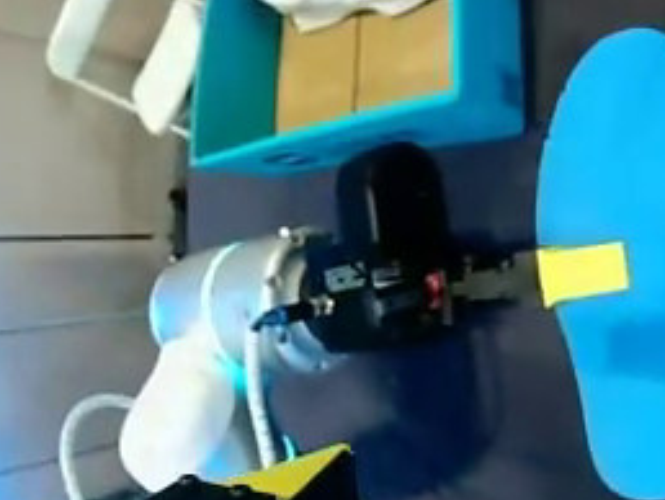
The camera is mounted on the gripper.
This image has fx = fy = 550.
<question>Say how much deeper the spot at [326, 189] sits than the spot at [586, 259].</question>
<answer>0.46 m</answer>
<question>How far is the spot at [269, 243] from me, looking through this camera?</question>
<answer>0.36 m</answer>
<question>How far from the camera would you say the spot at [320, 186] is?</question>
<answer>0.69 m</answer>
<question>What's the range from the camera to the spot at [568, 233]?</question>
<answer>0.24 m</answer>
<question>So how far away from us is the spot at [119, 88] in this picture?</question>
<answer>1.90 m</answer>
